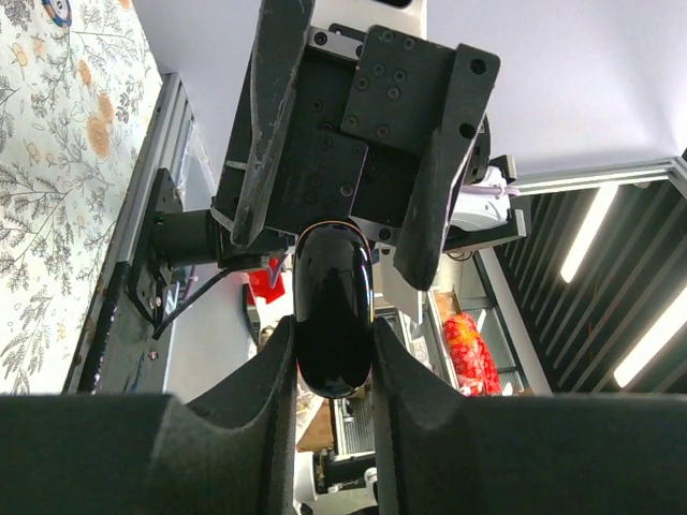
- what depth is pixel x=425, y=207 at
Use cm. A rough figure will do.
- 16 cm
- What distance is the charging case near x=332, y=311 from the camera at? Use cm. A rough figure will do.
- 12 cm
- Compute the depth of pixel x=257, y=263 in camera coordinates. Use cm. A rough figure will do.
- 50 cm
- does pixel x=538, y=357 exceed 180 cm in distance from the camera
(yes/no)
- Yes
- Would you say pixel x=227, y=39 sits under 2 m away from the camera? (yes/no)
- Yes
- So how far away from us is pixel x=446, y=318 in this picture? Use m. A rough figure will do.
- 4.39 m
